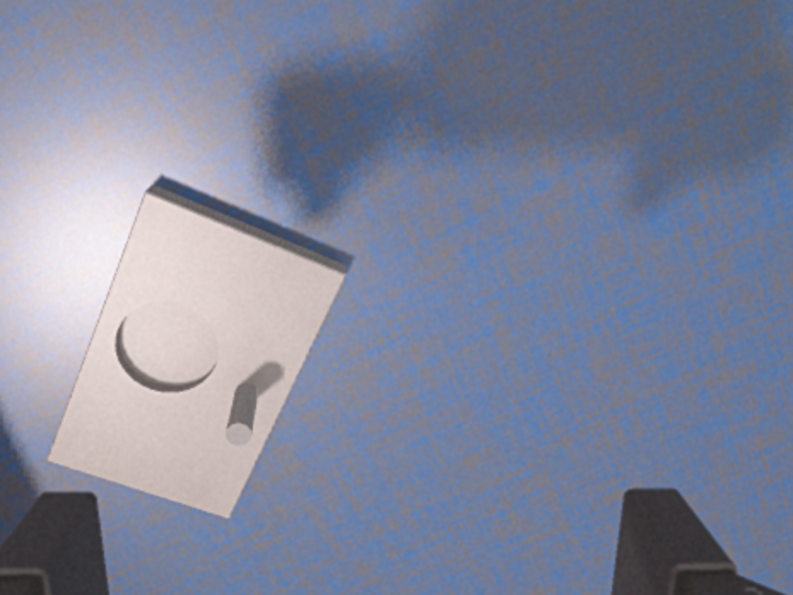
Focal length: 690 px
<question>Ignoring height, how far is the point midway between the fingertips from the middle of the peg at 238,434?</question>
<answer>Approximately 4.3 cm</answer>
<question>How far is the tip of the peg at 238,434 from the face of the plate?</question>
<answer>Approximately 2.5 cm</answer>
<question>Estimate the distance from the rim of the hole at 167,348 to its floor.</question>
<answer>Approximately 0.4 cm</answer>
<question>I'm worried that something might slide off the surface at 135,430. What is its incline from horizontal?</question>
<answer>Approximately 0 degrees</answer>
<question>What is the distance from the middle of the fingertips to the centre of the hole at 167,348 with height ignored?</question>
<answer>Approximately 5.7 cm</answer>
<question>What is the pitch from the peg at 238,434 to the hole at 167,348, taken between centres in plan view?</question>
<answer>Approximately 2.9 cm</answer>
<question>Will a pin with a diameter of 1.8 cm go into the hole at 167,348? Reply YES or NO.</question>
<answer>YES</answer>
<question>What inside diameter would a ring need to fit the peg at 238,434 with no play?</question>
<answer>Approximately 0.8 cm</answer>
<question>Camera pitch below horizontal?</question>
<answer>Approximately 67 degrees</answer>
